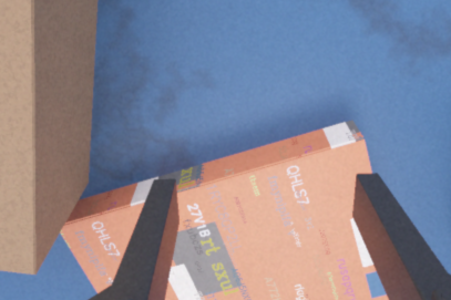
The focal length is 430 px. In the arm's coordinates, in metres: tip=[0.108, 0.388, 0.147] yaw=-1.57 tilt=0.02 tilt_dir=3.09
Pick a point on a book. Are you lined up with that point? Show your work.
Book: at (247, 240)
Where the gripper would land: (253, 93)
Offset right in the image ≈ -0.006 m
Offset up in the image ≈ -0.091 m
Image right, in the arm's axes = (cos(yaw), sin(yaw)) = (cos(-1.57), sin(-1.57)) = (0.001, -1.000)
Image up, in the arm's axes = (-sin(yaw), cos(yaw)) = (1.000, 0.001)
Move = offset right × image right + offset up × image up = -0.006 × (0.001, -1.000) + (-0.091) × (1.000, 0.001) = (-0.091, 0.006) m
New position = tip + move = (0.108, 0.388) + (-0.091, 0.006) = (0.017, 0.394) m
Distance to move = √((-0.091)² + 0.006²) = 0.091 m
Lined up (within 0.02 m)? 0.091 ≥ 0.02, so no
